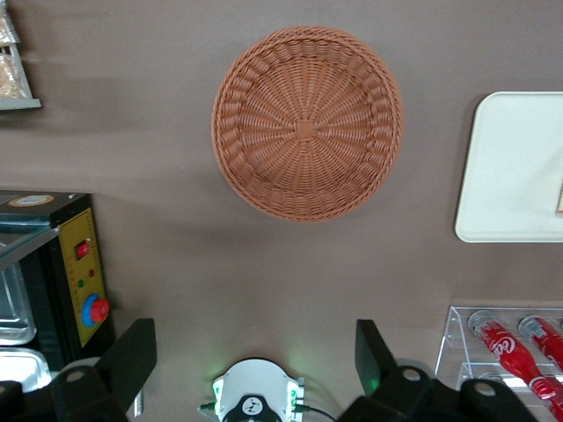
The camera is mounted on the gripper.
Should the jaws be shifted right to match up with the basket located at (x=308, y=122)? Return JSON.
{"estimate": true}
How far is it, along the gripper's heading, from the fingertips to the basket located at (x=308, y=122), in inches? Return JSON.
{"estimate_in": 16.7}
